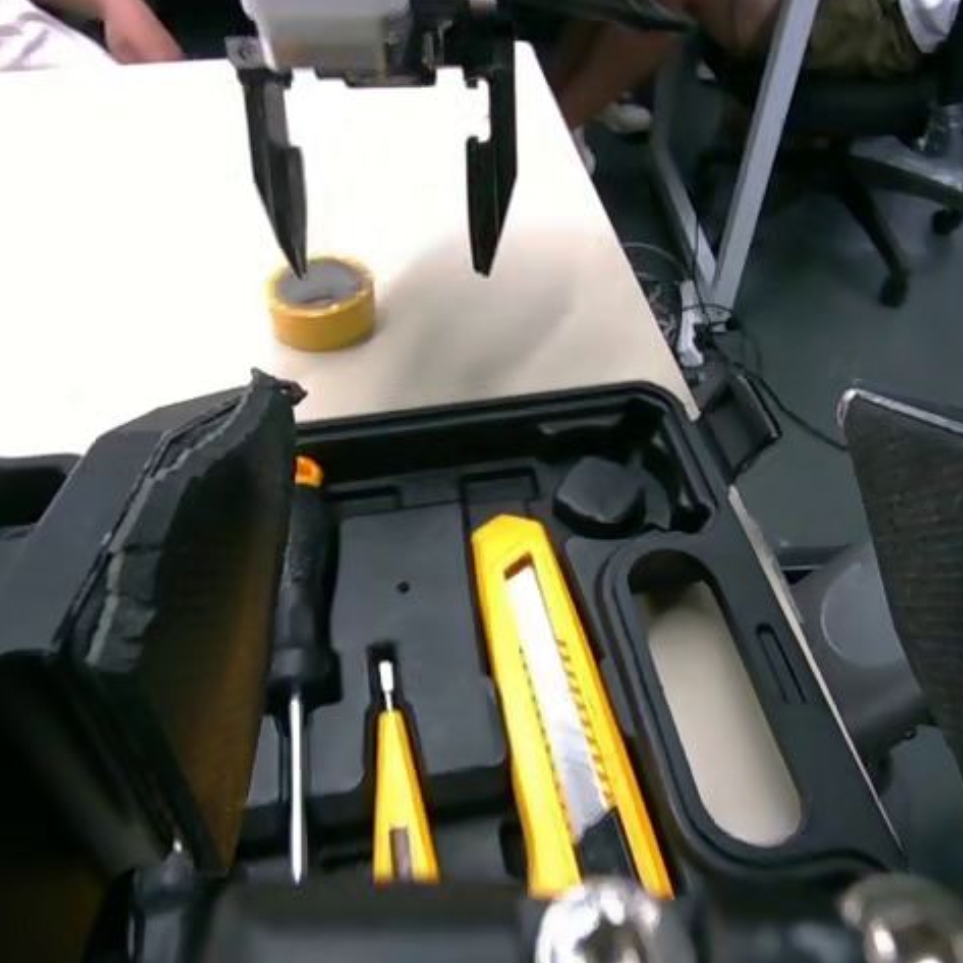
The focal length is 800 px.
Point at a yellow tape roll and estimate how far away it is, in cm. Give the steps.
Position in the image: (322, 312)
Edge pixels: (272, 312), (374, 295)
Apparent size = √((374 - 272)² + (312 - 295)²) = 103 px
Actual size ≈ 4.7 cm
Depth = focal length · actual size / apparent size = 800 · 4.7 / 103 = 36.5 cm
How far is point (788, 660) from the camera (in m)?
0.230
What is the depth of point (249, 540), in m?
0.076
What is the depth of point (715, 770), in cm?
22.1
